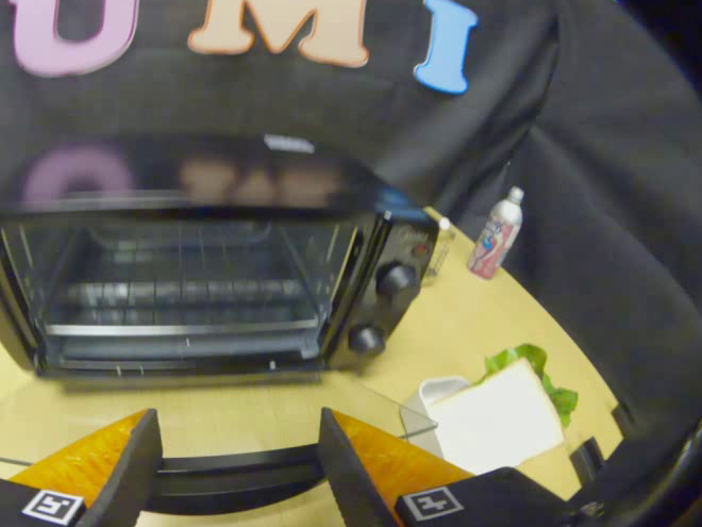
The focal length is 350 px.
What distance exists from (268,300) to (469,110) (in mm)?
756

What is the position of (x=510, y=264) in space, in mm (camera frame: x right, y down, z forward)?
(522, -4, 1047)

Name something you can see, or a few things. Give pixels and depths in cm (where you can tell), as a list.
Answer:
- sandwich (498,412): 25.7 cm
- oven (185,279)

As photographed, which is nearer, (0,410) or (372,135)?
(0,410)

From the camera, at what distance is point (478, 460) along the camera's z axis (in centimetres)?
23.6

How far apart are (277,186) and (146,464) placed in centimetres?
20.1

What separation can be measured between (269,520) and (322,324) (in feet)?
0.61

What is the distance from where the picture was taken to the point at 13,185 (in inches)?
5.81

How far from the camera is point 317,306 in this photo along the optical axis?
11.77 inches

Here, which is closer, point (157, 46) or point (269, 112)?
point (157, 46)

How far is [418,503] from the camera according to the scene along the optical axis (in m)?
0.07

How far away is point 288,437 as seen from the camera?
256mm

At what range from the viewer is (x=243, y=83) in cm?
54.5

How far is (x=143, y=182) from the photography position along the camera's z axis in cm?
18.6

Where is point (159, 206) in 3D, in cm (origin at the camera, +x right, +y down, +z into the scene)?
(-10.2, -3.8, 16.7)

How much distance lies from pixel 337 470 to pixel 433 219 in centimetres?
19.6

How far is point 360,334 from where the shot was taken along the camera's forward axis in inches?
11.48
